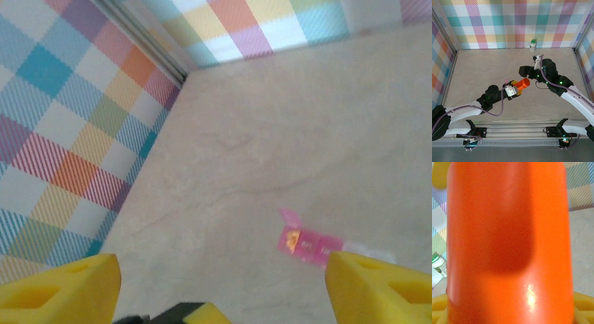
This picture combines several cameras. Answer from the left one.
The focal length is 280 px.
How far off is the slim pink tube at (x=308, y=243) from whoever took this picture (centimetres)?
38 centimetres
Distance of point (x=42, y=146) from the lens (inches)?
25 inches
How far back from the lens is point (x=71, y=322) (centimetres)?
7 centimetres
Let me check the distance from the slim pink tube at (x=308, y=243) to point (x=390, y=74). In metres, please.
0.31 metres
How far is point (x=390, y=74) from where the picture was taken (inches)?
18 inches
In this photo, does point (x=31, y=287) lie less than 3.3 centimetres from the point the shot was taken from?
No
